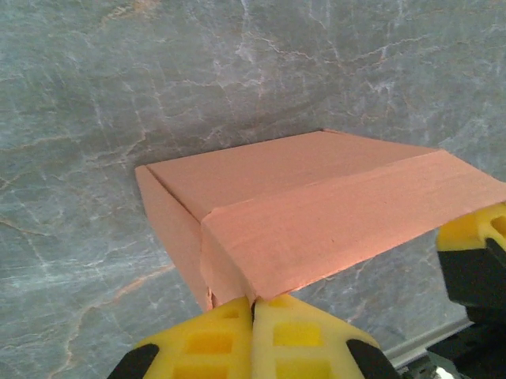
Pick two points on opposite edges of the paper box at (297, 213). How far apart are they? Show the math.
True span ≈ 17.9 cm
Edge pixels: (161, 241), (489, 176)
Span in the image = √((489 − 161)² + (241 − 176)²) = 334 px
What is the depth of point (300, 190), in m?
0.128
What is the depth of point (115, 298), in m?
0.213
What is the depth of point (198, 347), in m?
0.068
